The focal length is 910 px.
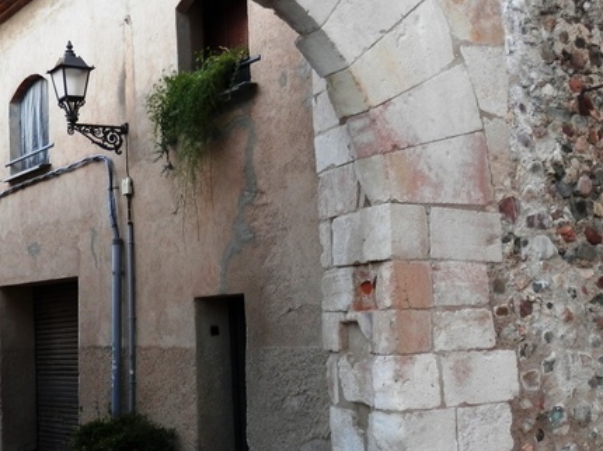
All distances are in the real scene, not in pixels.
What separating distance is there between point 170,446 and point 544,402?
3.04 meters

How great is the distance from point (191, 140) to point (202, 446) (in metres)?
2.15

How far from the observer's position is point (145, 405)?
6.93 m

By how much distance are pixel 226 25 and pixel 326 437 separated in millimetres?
3083

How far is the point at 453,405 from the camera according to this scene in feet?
13.3

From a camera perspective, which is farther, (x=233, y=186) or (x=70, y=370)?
(x=70, y=370)

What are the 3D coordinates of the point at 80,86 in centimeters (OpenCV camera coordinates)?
(-150, -95, 613)

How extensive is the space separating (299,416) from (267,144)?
1.71 meters

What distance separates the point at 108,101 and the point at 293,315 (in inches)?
117

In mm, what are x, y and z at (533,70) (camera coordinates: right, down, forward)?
(1147, -771, 4708)

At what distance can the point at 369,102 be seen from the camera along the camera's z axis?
13.2ft

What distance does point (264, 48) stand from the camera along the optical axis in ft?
19.1

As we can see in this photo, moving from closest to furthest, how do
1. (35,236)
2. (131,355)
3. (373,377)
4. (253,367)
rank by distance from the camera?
(373,377)
(253,367)
(131,355)
(35,236)

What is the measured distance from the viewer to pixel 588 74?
16.4 feet

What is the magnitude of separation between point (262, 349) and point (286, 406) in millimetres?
408

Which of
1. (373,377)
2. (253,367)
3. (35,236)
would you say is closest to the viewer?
(373,377)

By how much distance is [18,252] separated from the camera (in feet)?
28.7

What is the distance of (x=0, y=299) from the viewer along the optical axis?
9.05 m

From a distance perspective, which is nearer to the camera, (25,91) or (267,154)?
(267,154)

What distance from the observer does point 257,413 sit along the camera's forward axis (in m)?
5.76

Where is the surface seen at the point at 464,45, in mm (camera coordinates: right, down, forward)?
(760, -845, 4407)

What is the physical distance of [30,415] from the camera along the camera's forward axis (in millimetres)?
9056
